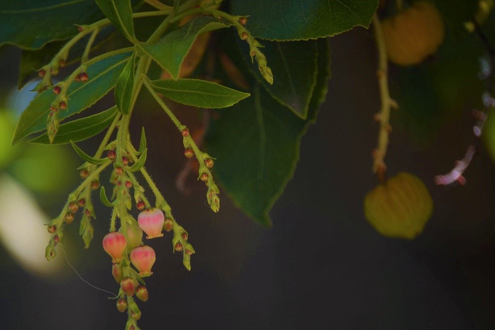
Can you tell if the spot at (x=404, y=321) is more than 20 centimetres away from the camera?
yep

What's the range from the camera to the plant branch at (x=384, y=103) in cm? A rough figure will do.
22

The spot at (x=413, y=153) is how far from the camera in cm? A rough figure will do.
27

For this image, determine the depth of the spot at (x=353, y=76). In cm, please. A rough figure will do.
27

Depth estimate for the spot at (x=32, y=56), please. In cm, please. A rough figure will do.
22

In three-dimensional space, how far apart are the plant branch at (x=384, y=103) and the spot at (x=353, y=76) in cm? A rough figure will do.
5

